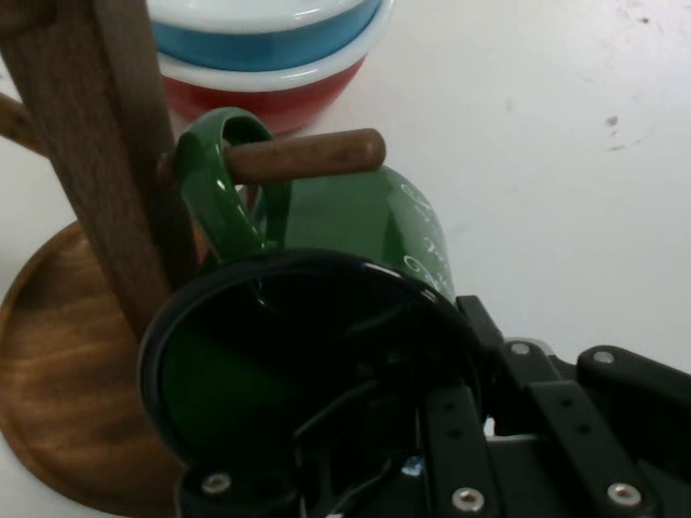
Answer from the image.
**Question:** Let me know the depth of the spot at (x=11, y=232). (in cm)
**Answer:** Depth: 31.0 centimetres.

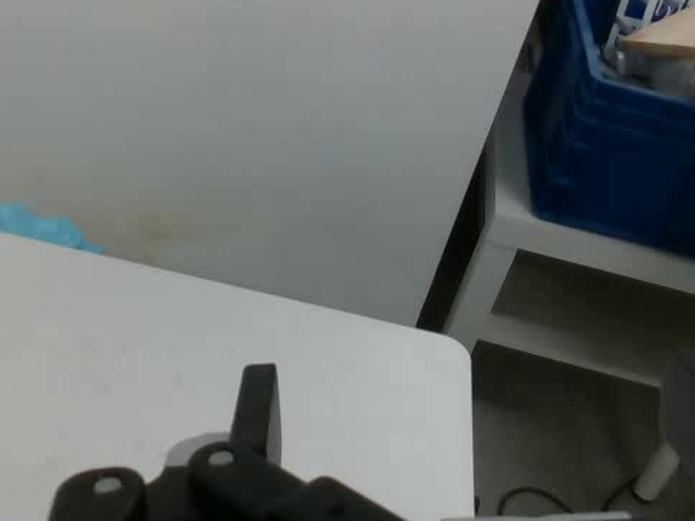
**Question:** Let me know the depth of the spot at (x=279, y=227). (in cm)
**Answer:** Depth: 123.5 centimetres.

